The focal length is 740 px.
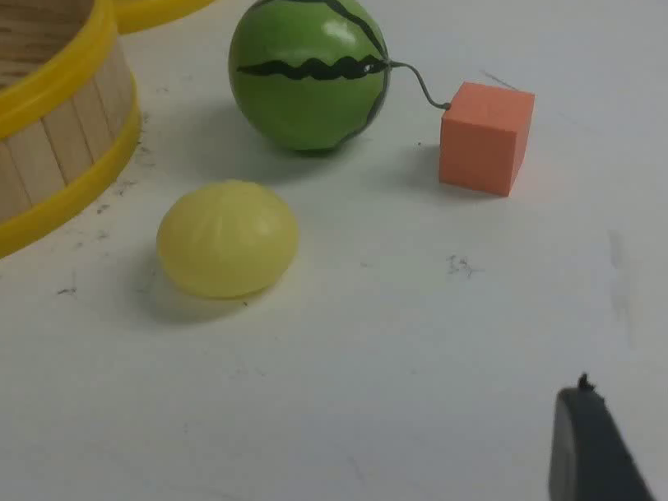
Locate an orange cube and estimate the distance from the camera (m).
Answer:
[485, 138], 0.336 m

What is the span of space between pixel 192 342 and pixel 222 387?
0.086ft

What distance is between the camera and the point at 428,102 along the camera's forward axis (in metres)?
0.413

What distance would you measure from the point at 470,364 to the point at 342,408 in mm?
52

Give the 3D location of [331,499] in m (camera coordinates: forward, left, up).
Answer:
(0.243, 0.001, -0.081)

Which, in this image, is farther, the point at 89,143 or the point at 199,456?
the point at 89,143

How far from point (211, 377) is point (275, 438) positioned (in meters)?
0.038

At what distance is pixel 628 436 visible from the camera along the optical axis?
0.257 m

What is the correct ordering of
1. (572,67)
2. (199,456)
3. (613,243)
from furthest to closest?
(572,67)
(613,243)
(199,456)

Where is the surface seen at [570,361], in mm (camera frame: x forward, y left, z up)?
(280, -90, -42)

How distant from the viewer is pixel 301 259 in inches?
12.90

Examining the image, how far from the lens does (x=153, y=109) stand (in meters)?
0.424

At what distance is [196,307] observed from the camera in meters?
0.310

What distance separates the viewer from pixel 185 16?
19.87 inches

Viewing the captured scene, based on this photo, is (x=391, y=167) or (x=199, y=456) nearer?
(x=199, y=456)

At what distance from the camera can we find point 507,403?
268 millimetres

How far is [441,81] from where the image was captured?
43.0cm

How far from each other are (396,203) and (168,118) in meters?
0.145

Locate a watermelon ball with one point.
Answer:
[308,67]
